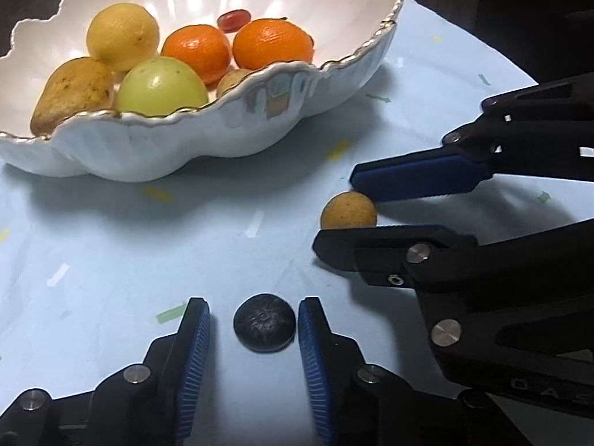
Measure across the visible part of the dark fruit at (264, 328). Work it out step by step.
True size ≈ 2.1 cm
Opposite edges: (264, 293), (264, 353)
Apparent size = 353 - 293 = 60 px
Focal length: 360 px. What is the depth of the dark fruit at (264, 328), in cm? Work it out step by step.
Distance from the camera = focal length × true size / apparent size = 360 × 2.1 / 60 = 12.6 cm
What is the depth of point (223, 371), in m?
0.115
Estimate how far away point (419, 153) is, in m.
0.123
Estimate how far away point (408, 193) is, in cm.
13.1
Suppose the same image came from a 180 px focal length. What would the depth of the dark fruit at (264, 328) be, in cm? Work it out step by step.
Distance from the camera = focal length × true size / apparent size = 180 × 2.1 / 60 = 6.3 cm
